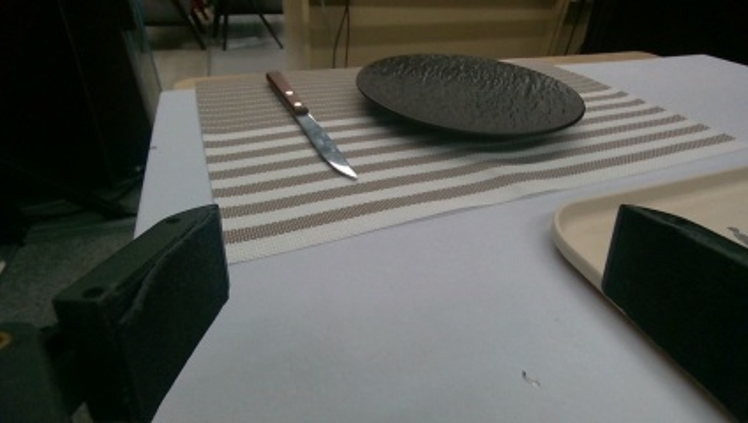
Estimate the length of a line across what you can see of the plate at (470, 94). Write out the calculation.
True span ≈ 20.2 cm
Edge pixels: (356, 82), (584, 107)
Span in pixels = sqrt((584 - 356)^2 + (107 - 82)^2) = 229 px
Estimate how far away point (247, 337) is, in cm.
16.0
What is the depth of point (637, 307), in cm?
8.3
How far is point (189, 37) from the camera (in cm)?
304.3
